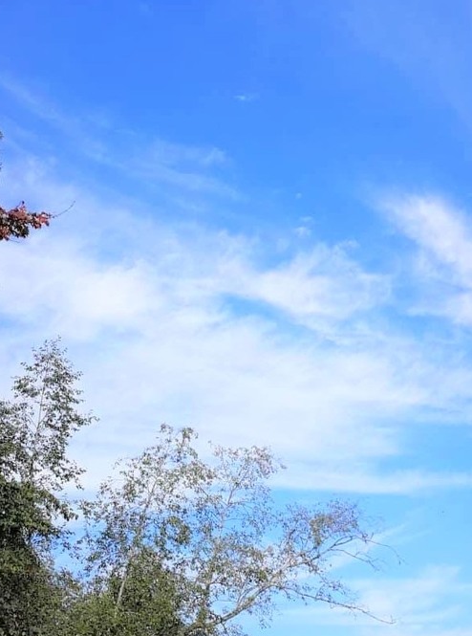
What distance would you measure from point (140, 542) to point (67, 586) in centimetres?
210

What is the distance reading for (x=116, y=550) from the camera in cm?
2536

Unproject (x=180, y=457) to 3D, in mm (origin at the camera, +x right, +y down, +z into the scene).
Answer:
(-1358, 3409, 26235)

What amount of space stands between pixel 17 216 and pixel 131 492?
38.9 feet

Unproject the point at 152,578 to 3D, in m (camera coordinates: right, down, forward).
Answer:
(-1.93, 5.99, 24.56)

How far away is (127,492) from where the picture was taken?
25.9 m

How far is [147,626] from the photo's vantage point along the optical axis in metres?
23.7

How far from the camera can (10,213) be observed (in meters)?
15.4

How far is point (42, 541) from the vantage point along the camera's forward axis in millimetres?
22111

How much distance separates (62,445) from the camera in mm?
22977

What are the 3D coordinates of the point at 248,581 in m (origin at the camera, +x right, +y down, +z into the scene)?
(0.30, 6.26, 25.34)

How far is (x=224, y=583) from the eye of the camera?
25.2 metres

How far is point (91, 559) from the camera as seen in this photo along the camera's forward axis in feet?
82.8

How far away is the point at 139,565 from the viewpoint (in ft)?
81.1
